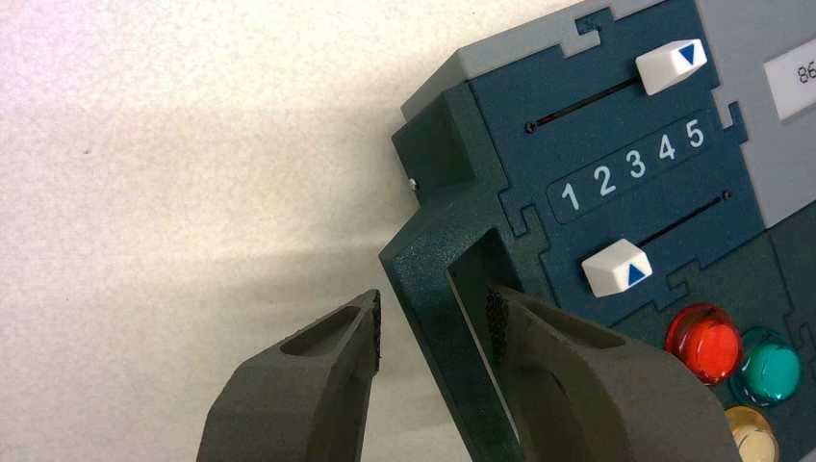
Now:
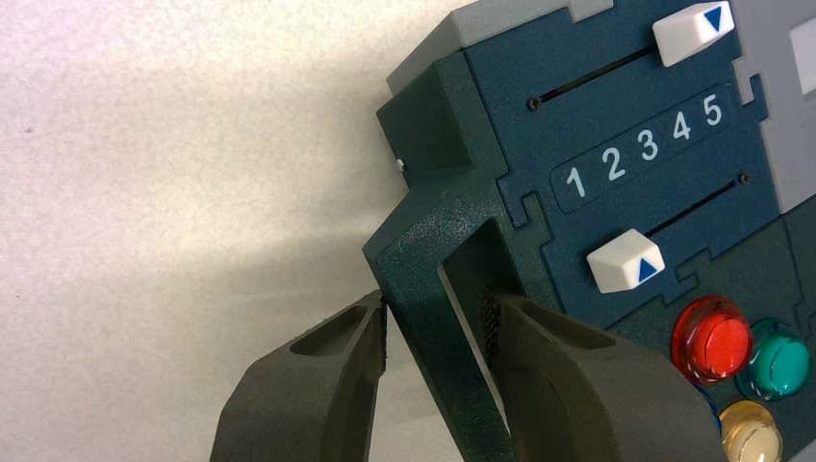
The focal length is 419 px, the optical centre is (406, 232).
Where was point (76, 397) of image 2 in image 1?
[112, 395]
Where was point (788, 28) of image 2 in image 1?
[763, 61]
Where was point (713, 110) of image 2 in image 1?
[695, 133]
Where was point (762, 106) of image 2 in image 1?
[742, 130]
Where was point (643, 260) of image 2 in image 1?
[631, 265]
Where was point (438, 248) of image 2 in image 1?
[446, 253]
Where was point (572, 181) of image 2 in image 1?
[566, 195]
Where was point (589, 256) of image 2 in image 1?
[584, 263]
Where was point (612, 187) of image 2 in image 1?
[604, 201]
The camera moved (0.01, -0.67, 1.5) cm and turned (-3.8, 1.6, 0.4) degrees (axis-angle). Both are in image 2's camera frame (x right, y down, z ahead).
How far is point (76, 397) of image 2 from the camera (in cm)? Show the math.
In image 1: (112, 395)
Lens distortion: small
With the camera's turn undone = (112, 395) rotated by (3.8, -1.6, -0.4) degrees = (102, 369)
Shift in y = 369 - 397 = -28 px
Pixels from centre = 369 - 232 = 137 px
Depth = (focal length * move down - pixels from centre * move ahead) / shift = (419 * (-0.67) - 137 * 1.5) / (-28) = (-280.73 - 205.5) / (-28) = -486.23 / (-28) = 17.4 cm
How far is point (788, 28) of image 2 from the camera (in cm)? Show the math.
In image 1: (763, 61)
Lens distortion: small
With the camera's turn undone = (763, 61) rotated by (3.8, -1.6, -0.4) degrees = (752, 30)
Shift in x = 752 - 788 = -36 px
Pixels from centre = 752 - 406 = 346 px
Depth = (focal length * move right - pixels from centre * move ahead) / shift = (419 * 0.01 - 346 * 1.5) / (-36) = (4.19 - 519) / (-36) = -514.81 / (-36) = 14.3 cm
